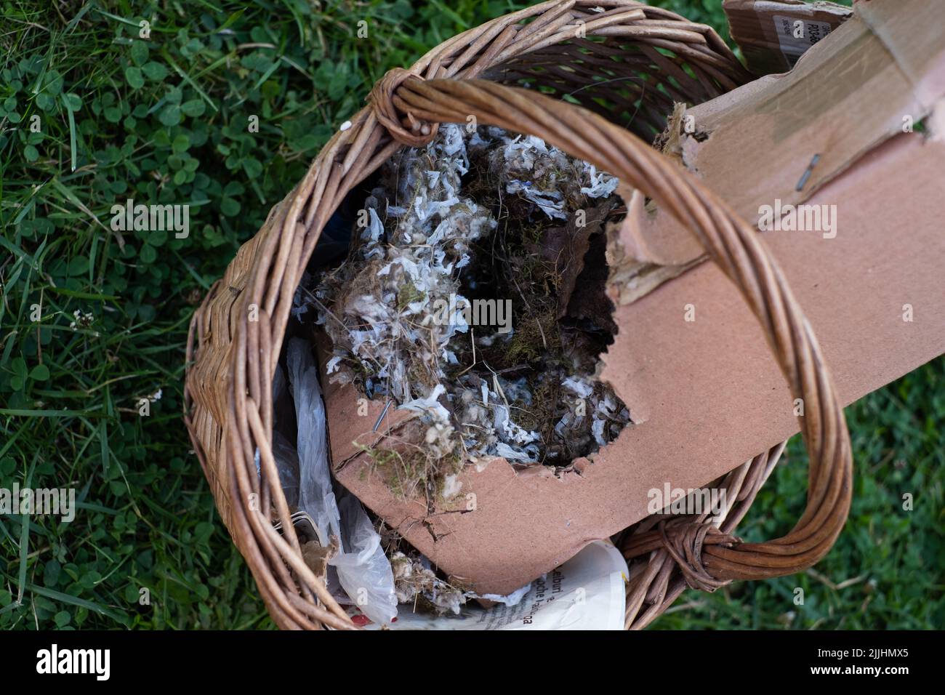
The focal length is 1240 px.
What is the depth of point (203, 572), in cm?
76.8
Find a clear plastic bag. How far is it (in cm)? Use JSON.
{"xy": [323, 502], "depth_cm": 65.5}
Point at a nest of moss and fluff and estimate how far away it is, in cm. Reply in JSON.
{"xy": [479, 304], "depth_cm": 68.1}
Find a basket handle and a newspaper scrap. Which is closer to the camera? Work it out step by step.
Basket handle: at (722, 247), depth ≈ 52.5 cm
Newspaper scrap: at (544, 601), depth ≈ 67.3 cm
Comparison: 52.5 < 67.3
Closer to the camera: basket handle
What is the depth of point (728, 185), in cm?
60.1
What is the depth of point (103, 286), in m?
0.75
